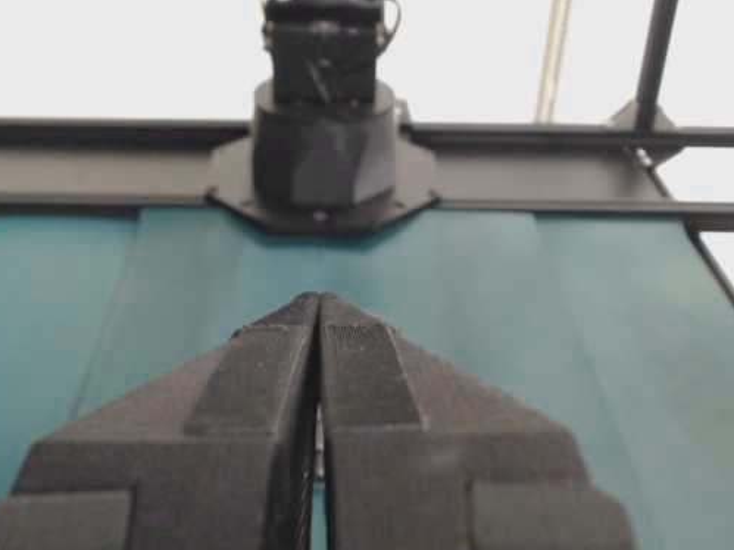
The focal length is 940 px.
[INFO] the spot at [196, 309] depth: 56.1 centimetres.
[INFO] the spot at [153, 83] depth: 128.3 centimetres.
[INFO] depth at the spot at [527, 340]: 54.3 centimetres.
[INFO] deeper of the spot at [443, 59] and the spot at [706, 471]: The spot at [443, 59].
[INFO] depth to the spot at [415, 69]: 127.4 centimetres.
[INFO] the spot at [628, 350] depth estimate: 53.8 centimetres.
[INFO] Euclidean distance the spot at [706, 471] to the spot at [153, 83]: 101.7 centimetres.
